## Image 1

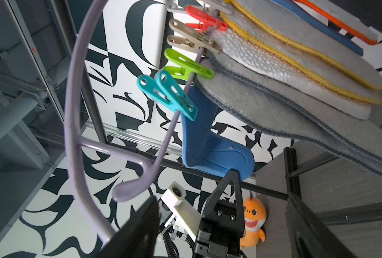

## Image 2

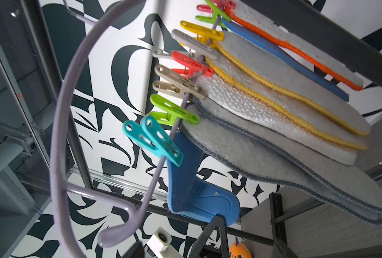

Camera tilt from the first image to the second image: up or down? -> Up
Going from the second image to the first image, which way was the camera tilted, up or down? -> Down
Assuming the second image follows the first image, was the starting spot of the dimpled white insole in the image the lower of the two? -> No
